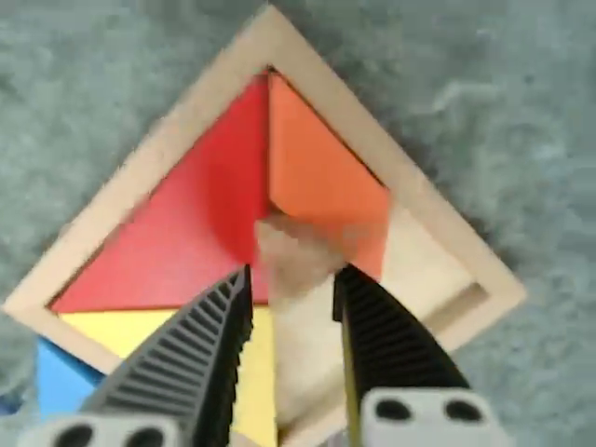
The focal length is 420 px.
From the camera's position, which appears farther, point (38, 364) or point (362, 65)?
point (38, 364)

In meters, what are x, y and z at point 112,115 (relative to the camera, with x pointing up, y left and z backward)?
(0.027, 0.046, -0.112)

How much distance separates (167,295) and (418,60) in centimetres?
9.8

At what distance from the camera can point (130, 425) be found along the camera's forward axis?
0.070 metres

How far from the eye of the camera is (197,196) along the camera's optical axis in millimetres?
116

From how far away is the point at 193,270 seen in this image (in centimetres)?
12.9

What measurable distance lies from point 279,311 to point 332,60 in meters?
0.075

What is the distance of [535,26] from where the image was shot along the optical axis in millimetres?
96

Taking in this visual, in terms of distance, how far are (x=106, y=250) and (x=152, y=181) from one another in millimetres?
29

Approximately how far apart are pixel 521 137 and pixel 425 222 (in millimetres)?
32

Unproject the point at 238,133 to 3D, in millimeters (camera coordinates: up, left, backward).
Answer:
(22, 12, -107)

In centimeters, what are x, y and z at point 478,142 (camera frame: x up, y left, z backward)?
(2.0, -4.9, -11.1)

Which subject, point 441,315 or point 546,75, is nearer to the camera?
point 546,75

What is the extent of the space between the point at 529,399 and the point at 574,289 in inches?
2.16

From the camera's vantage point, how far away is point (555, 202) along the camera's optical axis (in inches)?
4.71

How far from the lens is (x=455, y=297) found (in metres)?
0.135

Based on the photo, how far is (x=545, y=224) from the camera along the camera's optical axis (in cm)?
12.3

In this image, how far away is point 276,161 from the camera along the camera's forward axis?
0.365ft

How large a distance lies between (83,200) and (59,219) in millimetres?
11

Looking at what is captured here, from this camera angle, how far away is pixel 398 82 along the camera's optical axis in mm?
103
